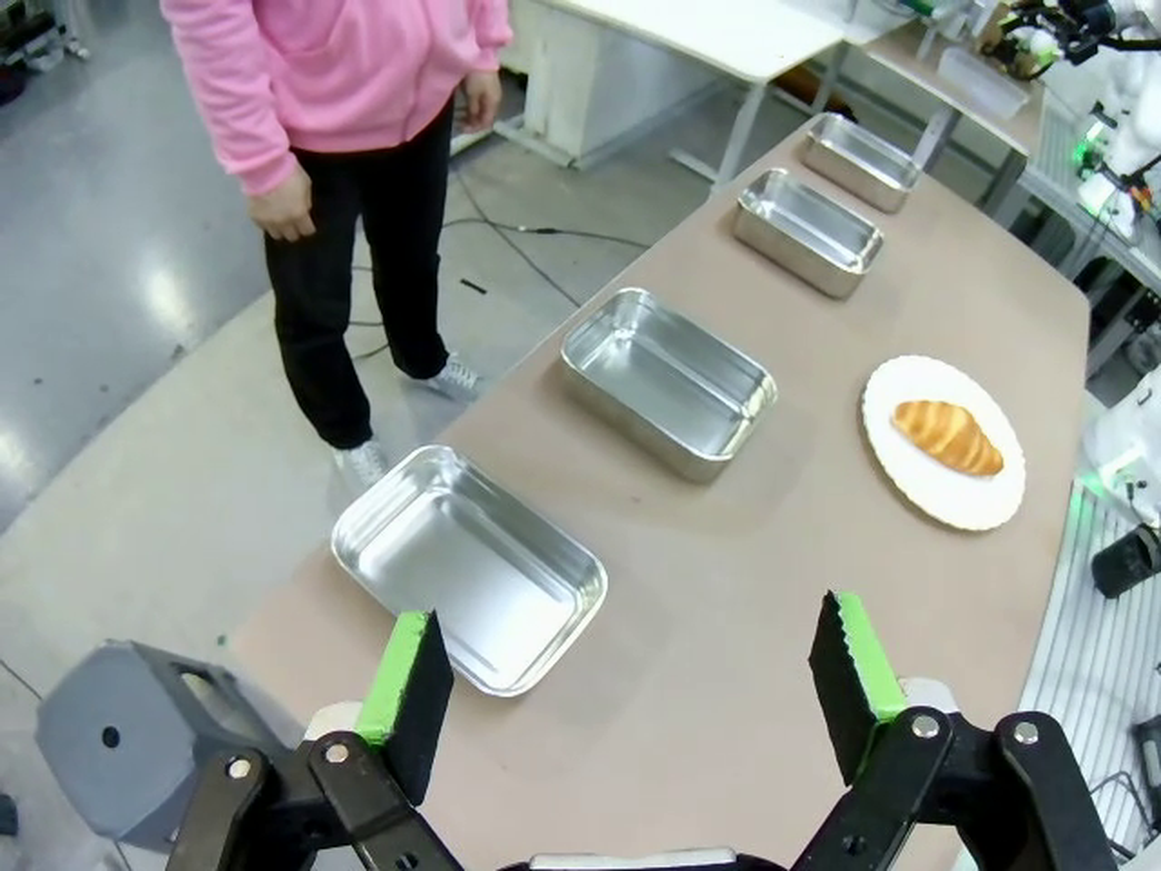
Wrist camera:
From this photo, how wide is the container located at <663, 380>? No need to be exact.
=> The container located at <663, 380> is approximately 185 millimetres in width.
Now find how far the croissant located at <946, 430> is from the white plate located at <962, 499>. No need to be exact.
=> The actual distance between the white plate located at <962, 499> and the croissant located at <946, 430> is close to 75 millimetres.
